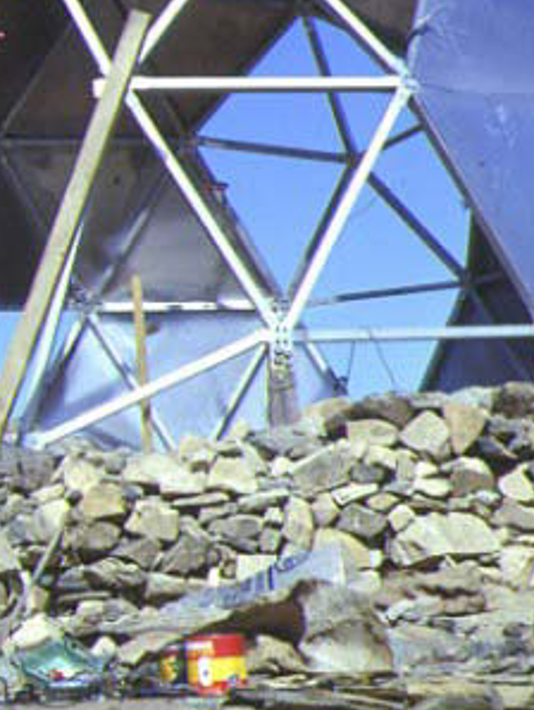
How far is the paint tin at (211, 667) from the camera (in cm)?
968.0
